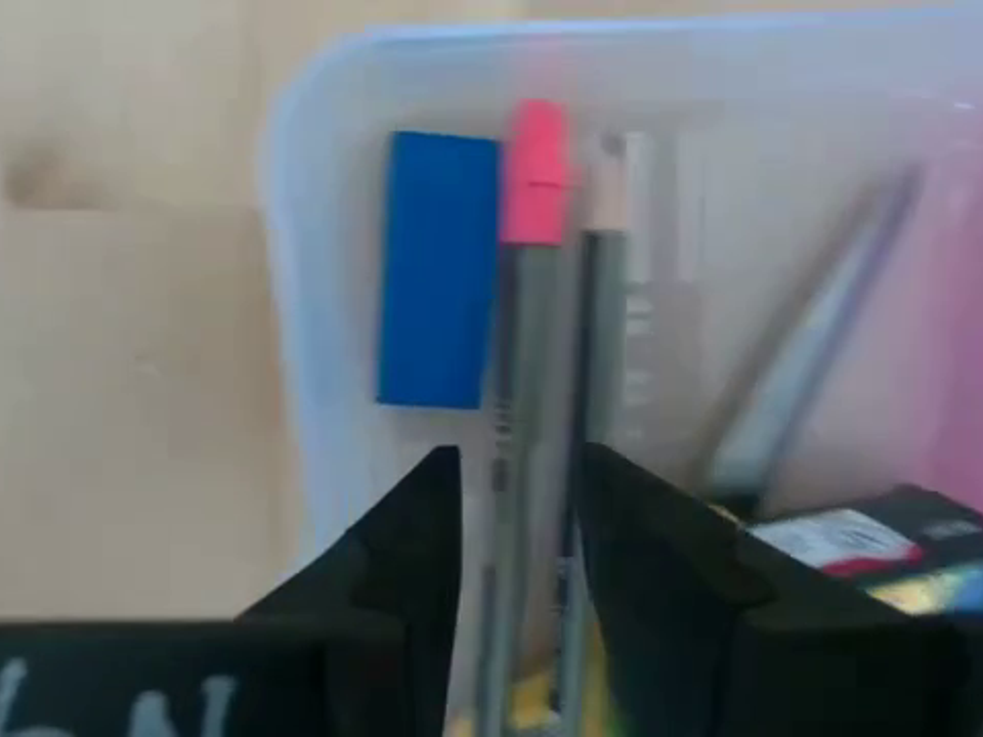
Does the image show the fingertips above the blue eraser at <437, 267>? No.
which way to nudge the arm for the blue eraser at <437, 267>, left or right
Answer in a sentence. Relative to my fingers, the blue eraser at <437, 267> is on my left.
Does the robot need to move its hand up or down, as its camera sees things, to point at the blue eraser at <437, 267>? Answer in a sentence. Seen from the hand camera, aiming at the blue eraser at <437, 267> calls for a shift up.
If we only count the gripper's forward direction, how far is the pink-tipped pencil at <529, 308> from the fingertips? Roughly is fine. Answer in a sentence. Only counting the approach direction, the pink-tipped pencil at <529, 308> is forward of the fingertip plane by 2 centimeters.
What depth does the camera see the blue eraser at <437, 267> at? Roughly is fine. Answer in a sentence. From the viewpoint of this photo, the blue eraser at <437, 267> is 12 centimeters away.
